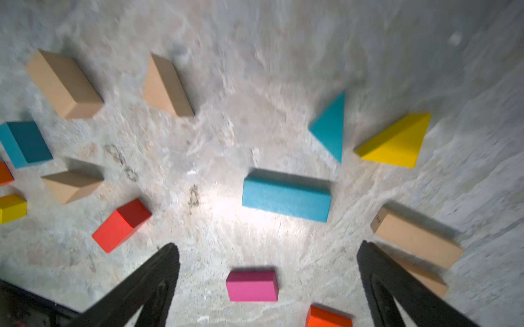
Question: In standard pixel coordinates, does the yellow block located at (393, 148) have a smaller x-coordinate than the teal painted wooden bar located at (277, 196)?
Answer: no

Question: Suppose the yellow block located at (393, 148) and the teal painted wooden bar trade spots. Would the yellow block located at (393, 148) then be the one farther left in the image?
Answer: yes

